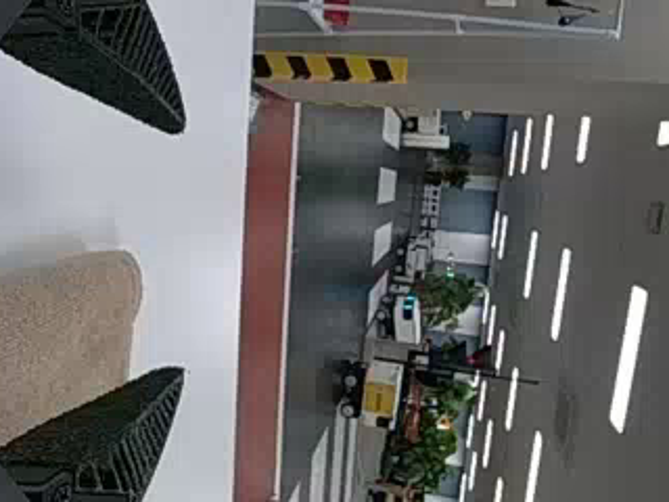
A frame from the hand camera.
1. How far from the camera would you say the spot at pixel [427, 260] is? Reply in plain English.
Close to 9.86m.
2. Check which of the brown towel at pixel [57, 335] and the spot at pixel [323, 189] is farther from the camera. Reply in plain English.
The spot at pixel [323, 189] is the farther one.
3. How far from the brown towel at pixel [57, 335] is the spot at pixel [653, 143]? Reply in plain English.
~4.54m
4. Which is farther out, the spot at pixel [504, 358] or the spot at pixel [339, 413]? Reply in plain English.
That would be the spot at pixel [504, 358].
5. How far away does the spot at pixel [567, 440] sit from the point where this was shot? Reply in plain English.
Somewhere near 5.02m.
6. how far away is the spot at pixel [356, 431] from the camera in this shot
Reply in plain English.
About 6.40m.
7. Estimate how far the spot at pixel [567, 440] lies from the spot at pixel [504, 358] in the physical scene. Reply in plain English.
About 4.65m apart.
